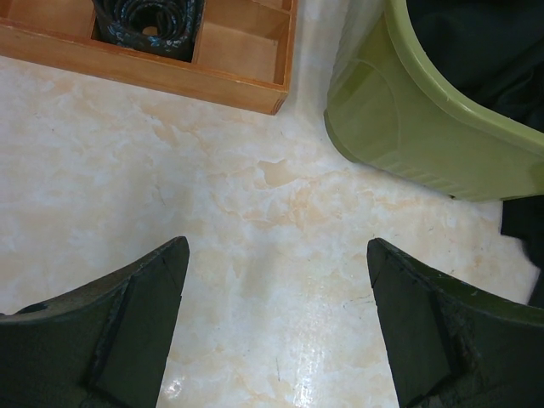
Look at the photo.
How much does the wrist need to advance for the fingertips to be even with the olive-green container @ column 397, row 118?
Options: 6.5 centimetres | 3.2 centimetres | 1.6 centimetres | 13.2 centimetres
13.2 centimetres
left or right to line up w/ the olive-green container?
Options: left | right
right
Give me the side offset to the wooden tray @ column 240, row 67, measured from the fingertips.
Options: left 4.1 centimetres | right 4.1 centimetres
left 4.1 centimetres
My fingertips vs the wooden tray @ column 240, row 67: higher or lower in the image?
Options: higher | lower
lower
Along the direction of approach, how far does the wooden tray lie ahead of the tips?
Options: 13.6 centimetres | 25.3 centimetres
25.3 centimetres
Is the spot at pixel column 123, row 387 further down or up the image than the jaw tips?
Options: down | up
down
